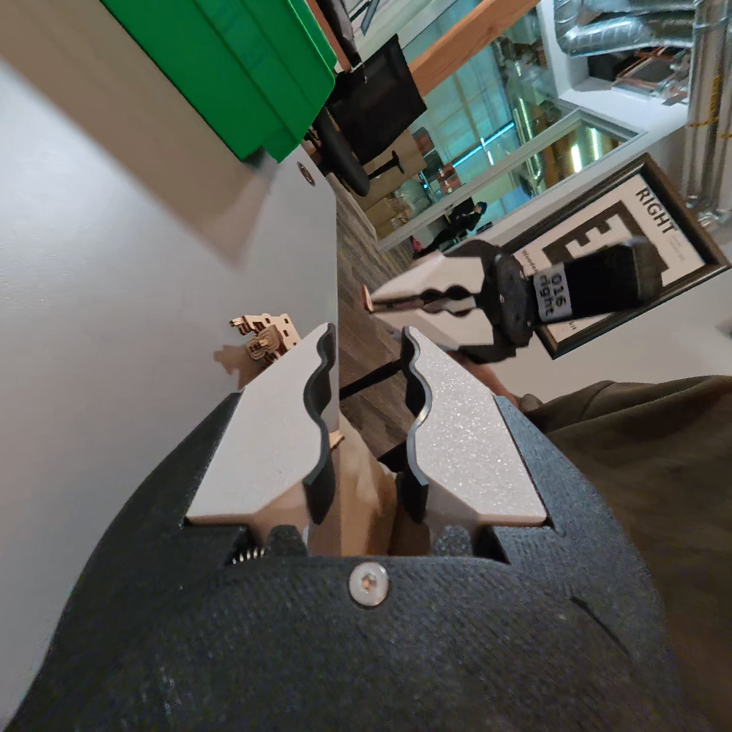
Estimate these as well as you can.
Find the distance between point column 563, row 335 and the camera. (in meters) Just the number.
0.625
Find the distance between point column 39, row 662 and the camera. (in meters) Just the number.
0.081
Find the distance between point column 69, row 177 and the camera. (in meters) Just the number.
0.141
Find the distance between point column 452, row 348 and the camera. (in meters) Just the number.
0.207
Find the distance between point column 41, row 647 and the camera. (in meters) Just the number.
0.082
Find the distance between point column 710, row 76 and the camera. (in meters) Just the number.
1.823
